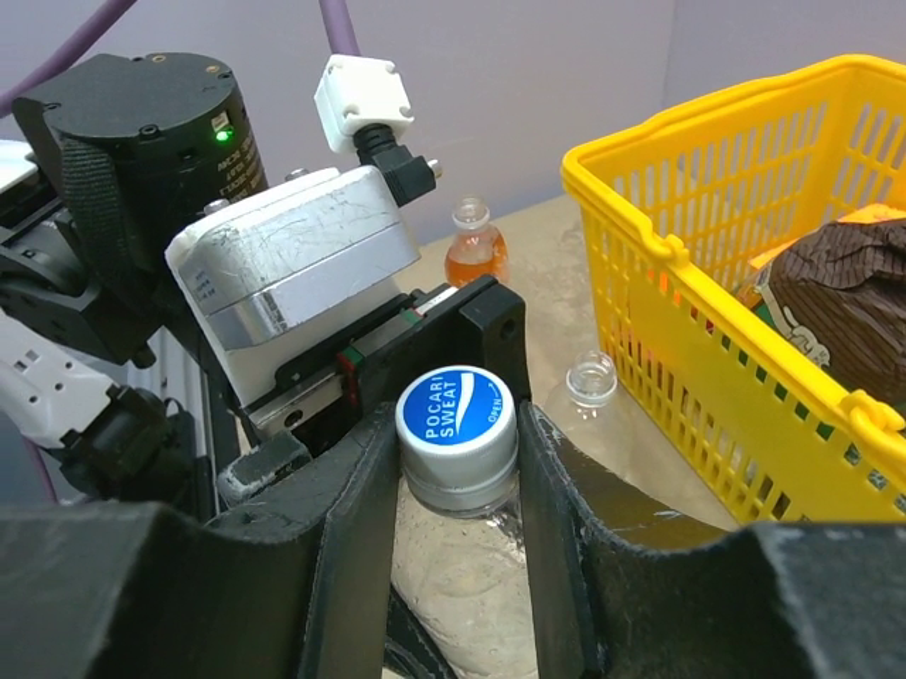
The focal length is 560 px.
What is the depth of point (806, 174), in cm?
55.3
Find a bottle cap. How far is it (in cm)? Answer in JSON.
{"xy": [457, 410], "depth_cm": 13.2}
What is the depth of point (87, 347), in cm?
23.1
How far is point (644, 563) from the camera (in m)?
0.04
